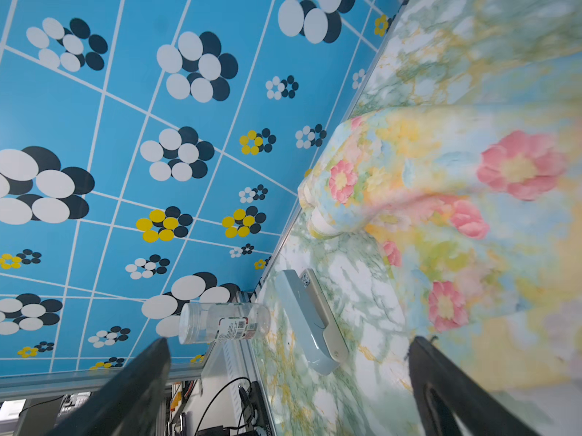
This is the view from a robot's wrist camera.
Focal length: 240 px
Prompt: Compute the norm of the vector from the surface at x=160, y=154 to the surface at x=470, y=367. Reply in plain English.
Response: They're about 19.1 inches apart.

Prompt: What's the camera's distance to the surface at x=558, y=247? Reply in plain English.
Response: Maybe 7.0 inches.

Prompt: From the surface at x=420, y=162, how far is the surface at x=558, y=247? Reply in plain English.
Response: 4.3 inches

